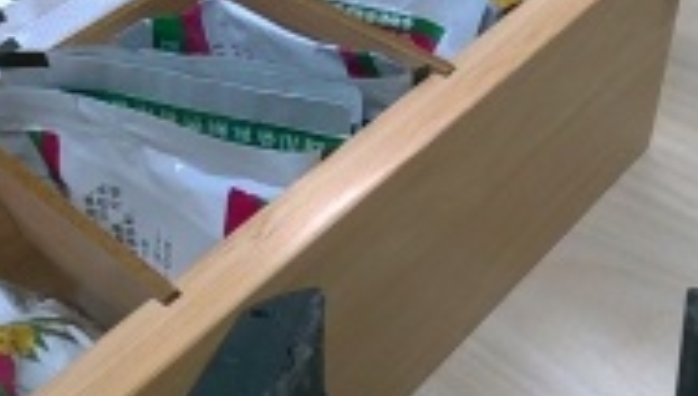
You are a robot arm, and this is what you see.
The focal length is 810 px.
- Which one is closer to the lens, the surface at (136, 326) or the surface at (210, 65), in this image? Reply in plain English.
- In this photo, of the surface at (136, 326) and the surface at (210, 65), the one closer to the camera is the surface at (136, 326).
- Next: the surface at (76, 375) or the surface at (416, 229), which is closer to the camera? Reply in plain English.
- Comparing the surface at (76, 375) with the surface at (416, 229), the nearer to the camera is the surface at (76, 375).
- Estimate the camera's range to the surface at (587, 252). Reply in plain English.
- Looking through the camera, the surface at (587, 252) is about 22.0 cm away.
- Give an estimate of the distance between the surface at (136, 326) and the surface at (587, 252). Reply in plain English.
- The distance separating the surface at (136, 326) and the surface at (587, 252) is roughly 13.5 cm.
- Find the depth of the surface at (233, 99). Reply in plain English.
- From where the picture was taken, the surface at (233, 99) is about 15.9 cm away.
- Give the depth of the surface at (617, 31) relative to the camera. Reply in plain English.
- The distance from the camera to the surface at (617, 31) is 19.0 cm.
- How much is the distance from the surface at (210, 65) to the surface at (76, 375)? Reply in plain English.
- In the real scene, the surface at (210, 65) and the surface at (76, 375) are separated by 6.9 cm, point to point.
